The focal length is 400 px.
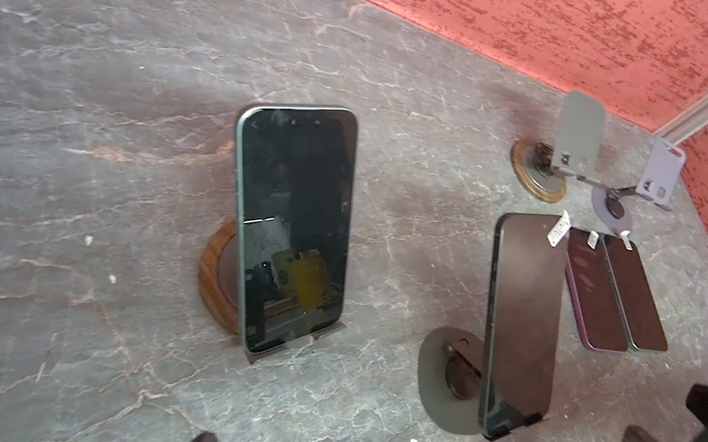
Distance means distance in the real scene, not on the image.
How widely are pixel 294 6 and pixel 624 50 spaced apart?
54.1 centimetres

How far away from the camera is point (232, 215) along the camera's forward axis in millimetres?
337

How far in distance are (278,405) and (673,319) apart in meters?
0.531

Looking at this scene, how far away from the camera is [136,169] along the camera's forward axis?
32.6 cm

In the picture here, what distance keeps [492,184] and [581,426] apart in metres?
0.261

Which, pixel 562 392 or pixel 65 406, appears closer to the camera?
pixel 65 406

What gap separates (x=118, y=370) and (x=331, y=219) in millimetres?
150

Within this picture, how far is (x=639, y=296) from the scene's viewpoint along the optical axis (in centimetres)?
46.7

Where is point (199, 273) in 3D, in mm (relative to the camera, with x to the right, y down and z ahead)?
(-104, 34, 303)

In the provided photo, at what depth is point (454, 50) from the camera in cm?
57.3

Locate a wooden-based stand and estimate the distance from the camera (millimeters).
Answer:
(210, 277), 300 millimeters

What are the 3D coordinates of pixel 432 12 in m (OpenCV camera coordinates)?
(0.119, -0.285, 0.578)

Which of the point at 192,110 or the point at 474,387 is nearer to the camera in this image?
the point at 474,387

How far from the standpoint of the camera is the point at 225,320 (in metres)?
0.293

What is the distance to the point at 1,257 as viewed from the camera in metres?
0.274

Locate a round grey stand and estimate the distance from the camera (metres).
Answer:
(441, 382), 0.330 metres

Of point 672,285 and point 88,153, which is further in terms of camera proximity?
point 672,285

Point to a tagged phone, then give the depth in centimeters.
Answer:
[524,326], 26.8 centimeters

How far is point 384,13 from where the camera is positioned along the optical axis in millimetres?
544

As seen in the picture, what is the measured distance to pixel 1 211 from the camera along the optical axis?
0.936ft
